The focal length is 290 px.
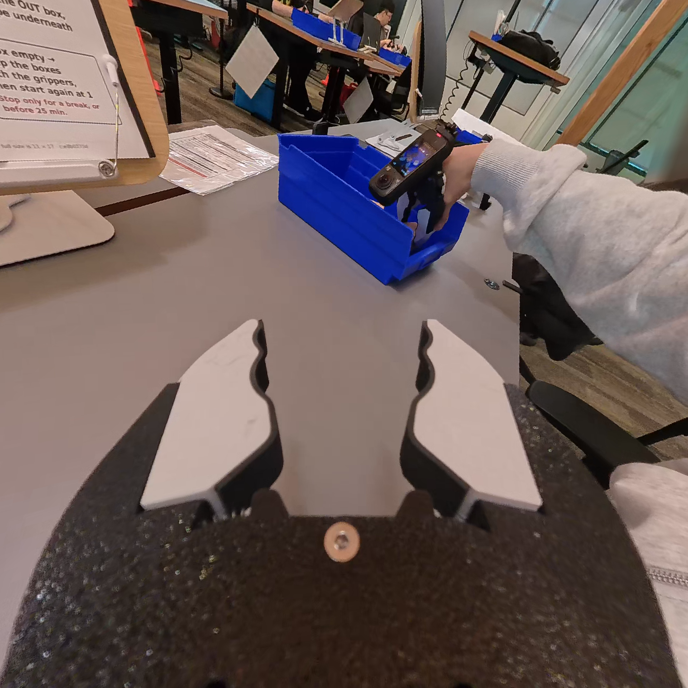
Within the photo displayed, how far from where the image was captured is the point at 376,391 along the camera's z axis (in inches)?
12.77

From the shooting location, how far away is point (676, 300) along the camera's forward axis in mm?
291

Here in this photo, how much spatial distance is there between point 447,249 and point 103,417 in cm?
54.1

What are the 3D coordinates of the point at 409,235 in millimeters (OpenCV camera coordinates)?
(88, -145, 388)

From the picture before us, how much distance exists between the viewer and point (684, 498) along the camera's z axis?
0.744 feet

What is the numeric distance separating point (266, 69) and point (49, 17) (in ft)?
10.944

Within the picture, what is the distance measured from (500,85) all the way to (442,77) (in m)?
1.705

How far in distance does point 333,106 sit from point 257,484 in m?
4.519

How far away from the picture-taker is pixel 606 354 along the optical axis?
2189 millimetres

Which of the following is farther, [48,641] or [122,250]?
[122,250]

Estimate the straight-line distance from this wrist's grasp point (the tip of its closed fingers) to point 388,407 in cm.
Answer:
19.7

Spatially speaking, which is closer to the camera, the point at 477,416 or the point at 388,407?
the point at 477,416

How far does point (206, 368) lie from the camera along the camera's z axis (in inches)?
3.69

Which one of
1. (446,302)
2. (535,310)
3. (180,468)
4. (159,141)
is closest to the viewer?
(180,468)

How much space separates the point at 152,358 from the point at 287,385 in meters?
0.126

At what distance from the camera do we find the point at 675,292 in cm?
29.0

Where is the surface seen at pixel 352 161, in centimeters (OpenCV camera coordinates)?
(1.8, -38.3, 60.6)

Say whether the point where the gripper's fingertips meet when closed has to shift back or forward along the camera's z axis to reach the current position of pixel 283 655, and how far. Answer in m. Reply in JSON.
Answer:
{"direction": "back", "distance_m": 0.105}

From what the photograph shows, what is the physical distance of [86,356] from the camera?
250 mm

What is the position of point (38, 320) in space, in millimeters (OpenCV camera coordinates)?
(-272, -21, 257)

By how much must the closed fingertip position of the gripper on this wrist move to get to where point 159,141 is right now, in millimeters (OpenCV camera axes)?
(-188, -196, 152)

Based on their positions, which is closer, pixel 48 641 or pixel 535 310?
pixel 48 641

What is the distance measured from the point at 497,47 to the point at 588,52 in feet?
14.345

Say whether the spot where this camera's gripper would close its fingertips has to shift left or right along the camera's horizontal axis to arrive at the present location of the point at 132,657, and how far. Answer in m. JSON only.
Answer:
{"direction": "left", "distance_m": 0.027}

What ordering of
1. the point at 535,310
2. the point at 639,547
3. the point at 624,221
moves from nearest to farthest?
1. the point at 639,547
2. the point at 624,221
3. the point at 535,310

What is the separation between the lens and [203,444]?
7.0cm

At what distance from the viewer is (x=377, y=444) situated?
28.2 cm
